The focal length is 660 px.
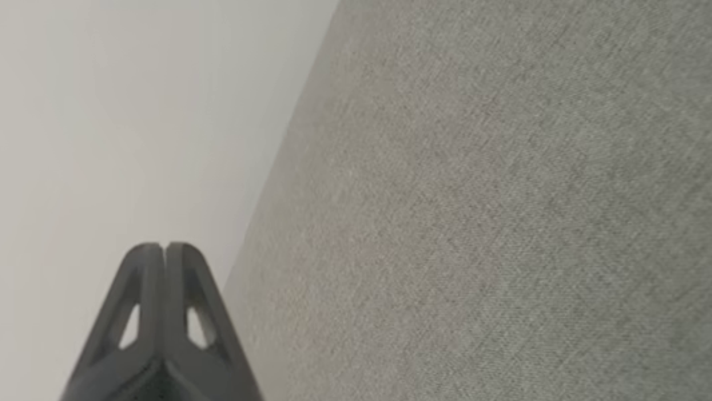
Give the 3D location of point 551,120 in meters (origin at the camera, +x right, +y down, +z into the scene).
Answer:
(0.054, -0.024, 0.214)

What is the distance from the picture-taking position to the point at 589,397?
190 mm

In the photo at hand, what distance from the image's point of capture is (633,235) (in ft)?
0.603

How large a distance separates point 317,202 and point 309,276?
0.038m

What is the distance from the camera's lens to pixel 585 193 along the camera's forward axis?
199mm

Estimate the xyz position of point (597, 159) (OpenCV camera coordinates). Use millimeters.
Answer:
(61, -11, 196)

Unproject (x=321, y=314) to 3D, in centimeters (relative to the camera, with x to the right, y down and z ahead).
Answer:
(-1.7, 5.4, 32.7)

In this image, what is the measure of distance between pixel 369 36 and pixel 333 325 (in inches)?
5.56

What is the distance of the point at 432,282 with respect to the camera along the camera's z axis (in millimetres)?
252

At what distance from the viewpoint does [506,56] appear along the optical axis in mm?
236

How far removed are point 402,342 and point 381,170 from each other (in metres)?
0.073

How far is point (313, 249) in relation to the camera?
13.79 inches

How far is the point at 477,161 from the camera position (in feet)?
0.790

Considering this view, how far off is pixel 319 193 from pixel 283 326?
2.95 inches

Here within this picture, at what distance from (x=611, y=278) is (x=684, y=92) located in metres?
0.048

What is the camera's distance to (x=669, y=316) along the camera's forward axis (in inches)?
6.85

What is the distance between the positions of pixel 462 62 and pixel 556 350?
0.351 ft

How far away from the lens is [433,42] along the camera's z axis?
10.87 inches
